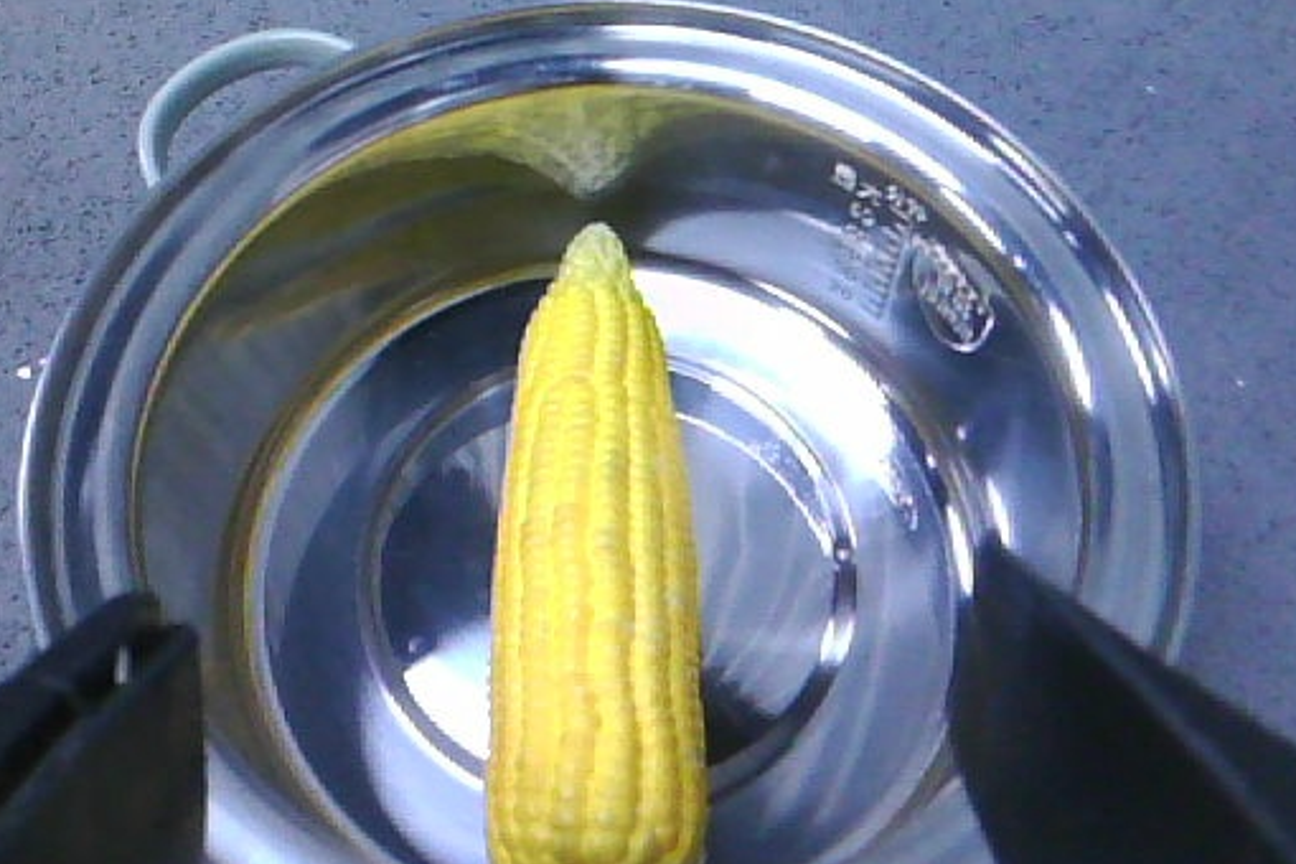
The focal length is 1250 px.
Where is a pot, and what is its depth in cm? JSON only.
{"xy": [923, 372], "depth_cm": 32.5}
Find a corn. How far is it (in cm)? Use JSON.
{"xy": [595, 768], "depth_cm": 25.6}
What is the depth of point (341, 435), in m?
0.360
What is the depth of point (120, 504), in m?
0.264
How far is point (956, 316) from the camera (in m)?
0.308
